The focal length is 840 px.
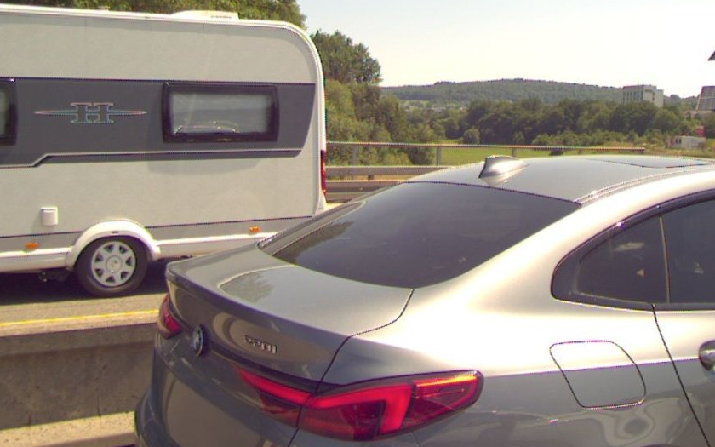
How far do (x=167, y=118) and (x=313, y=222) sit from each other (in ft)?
20.4

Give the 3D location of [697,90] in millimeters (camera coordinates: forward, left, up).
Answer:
(25320, -10462, 3934)

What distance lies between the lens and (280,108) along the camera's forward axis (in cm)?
847

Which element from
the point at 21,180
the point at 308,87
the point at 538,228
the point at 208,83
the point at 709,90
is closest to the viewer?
the point at 538,228

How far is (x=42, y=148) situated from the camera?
728 cm

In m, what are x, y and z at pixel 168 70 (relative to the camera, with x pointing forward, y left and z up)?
(7.76, 1.76, 1.37)

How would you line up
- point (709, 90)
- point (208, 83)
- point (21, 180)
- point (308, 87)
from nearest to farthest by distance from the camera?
point (21, 180) < point (208, 83) < point (308, 87) < point (709, 90)

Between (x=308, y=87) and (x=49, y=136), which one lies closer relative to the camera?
(x=49, y=136)

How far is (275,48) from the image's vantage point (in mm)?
8242

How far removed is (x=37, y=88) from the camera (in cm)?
720

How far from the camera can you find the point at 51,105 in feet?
24.1

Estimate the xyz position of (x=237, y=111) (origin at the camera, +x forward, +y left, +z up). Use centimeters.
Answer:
(812, 116, 106)

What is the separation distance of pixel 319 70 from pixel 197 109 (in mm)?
1342

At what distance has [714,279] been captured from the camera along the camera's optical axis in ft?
9.84

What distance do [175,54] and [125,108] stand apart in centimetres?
69

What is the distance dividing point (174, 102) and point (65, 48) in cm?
107

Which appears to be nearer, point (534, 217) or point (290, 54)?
point (534, 217)

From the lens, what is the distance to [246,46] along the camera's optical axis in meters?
8.10

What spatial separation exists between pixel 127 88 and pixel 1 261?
179 centimetres

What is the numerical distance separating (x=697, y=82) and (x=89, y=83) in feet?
74.2

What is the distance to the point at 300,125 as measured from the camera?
334 inches

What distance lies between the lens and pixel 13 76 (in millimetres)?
7189

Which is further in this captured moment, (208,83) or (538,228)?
(208,83)
